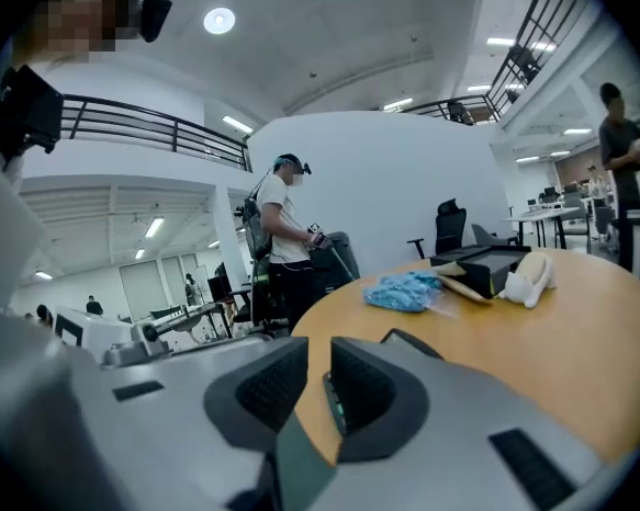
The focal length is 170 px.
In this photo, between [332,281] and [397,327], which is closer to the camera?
[397,327]

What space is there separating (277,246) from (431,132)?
8.391 ft

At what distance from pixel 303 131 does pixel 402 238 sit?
88.33 inches

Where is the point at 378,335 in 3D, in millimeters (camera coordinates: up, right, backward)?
(-169, 125, -325)

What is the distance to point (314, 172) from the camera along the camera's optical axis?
2.315m

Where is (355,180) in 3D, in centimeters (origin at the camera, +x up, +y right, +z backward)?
(103.3, 48.7, -214.6)

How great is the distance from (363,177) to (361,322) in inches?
85.10

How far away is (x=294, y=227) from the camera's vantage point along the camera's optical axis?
3.288ft

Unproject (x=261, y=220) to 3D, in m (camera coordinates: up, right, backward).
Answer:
(0.203, -0.338, -0.921)

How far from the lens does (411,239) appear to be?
2.050 m

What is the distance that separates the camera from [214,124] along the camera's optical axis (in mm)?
2893

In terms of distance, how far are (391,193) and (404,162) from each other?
1.536ft

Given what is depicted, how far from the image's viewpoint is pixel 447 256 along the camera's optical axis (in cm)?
48.3

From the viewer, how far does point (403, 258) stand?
2112mm

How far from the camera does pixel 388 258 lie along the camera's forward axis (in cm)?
216.6

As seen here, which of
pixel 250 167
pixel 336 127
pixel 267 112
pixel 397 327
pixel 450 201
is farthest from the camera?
pixel 267 112

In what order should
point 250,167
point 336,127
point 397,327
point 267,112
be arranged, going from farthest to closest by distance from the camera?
1. point 267,112
2. point 250,167
3. point 336,127
4. point 397,327

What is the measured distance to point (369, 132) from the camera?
198.6cm

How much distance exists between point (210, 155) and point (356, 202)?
8.232 feet

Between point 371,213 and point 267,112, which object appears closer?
point 371,213

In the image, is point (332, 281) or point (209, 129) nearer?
point (332, 281)

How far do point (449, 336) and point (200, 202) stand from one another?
3736 mm

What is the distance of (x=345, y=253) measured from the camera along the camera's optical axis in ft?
6.149
